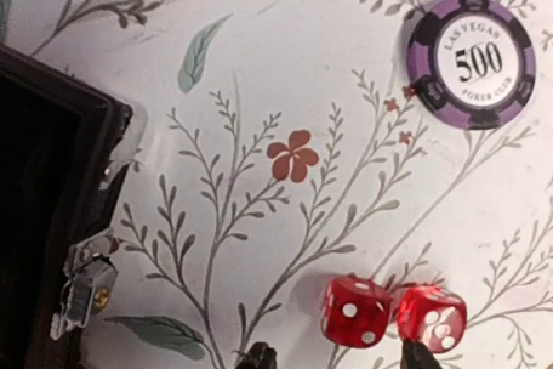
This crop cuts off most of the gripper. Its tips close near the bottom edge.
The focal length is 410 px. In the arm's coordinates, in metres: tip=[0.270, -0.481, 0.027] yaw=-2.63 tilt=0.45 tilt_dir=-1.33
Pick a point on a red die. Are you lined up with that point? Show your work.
Red die: pixel (357, 305)
Spot straight below the gripper: (336, 347)
Error right in the image ≈ 0.005 m
Error up in the image ≈ 0.012 m
Image right, in the arm's axes = (cos(yaw), sin(yaw)) = (cos(-2.63), sin(-2.63)) = (-0.872, -0.490)
Image up, in the arm's axes = (-sin(yaw), cos(yaw)) = (0.490, -0.872)
Move = error right × image right + error up × image up = 0.005 × (-0.872, -0.490) + 0.012 × (0.490, -0.872) = (0.002, -0.013) m
New position = tip + move = (0.270, -0.481) + (0.002, -0.013) = (0.272, -0.494) m
Length of the move = √(0.002² + (-0.013)²) = 0.013 m
Lined up (within 0.02 m)? 0.013 < 0.02, so yes
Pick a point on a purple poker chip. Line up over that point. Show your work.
Purple poker chip: pixel (469, 54)
Spot straight below the gripper: (336, 347)
Error right in the image ≈ 0.039 m
Error up in the image ≈ 0.078 m
Image right, in the arm's axes = (cos(yaw), sin(yaw)) = (cos(-2.63), sin(-2.63)) = (-0.872, -0.490)
Image up, in the arm's axes = (-sin(yaw), cos(yaw)) = (0.490, -0.872)
Move = error right × image right + error up × image up = 0.039 × (-0.872, -0.490) + 0.078 × (0.490, -0.872) = (0.004, -0.087) m
New position = tip + move = (0.270, -0.481) + (0.004, -0.087) = (0.274, -0.568) m
Length of the move = √(0.004² + (-0.087)²) = 0.087 m
Already lined up (within 0.02 m)? 0.087 ≥ 0.02, so no
